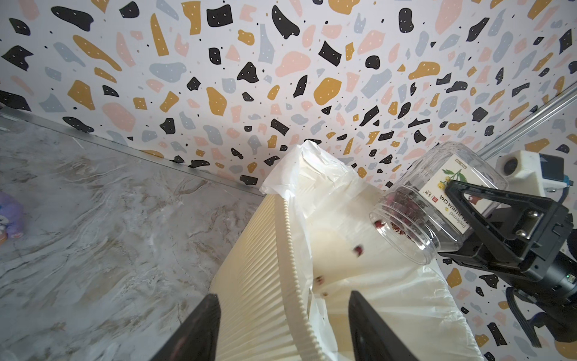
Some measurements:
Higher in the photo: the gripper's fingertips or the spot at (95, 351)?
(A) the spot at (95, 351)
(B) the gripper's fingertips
B
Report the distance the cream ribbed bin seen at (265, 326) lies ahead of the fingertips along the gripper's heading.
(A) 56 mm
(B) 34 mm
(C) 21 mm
B
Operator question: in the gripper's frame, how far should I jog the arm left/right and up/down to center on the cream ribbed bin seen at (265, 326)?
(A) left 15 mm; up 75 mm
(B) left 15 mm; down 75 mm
B
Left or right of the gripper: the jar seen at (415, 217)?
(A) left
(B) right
B
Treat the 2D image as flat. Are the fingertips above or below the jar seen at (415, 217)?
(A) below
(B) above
A
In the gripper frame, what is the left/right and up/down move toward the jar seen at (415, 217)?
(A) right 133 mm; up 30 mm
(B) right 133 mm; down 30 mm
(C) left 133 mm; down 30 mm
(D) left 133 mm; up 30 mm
B
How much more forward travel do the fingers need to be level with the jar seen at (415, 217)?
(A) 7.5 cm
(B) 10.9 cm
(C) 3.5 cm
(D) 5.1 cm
B
